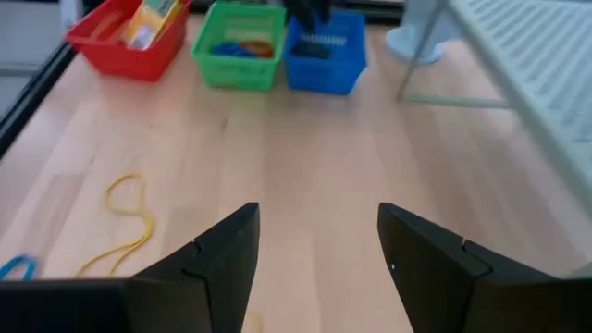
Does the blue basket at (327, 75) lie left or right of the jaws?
right

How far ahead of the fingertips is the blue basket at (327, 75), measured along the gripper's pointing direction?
0.333 meters

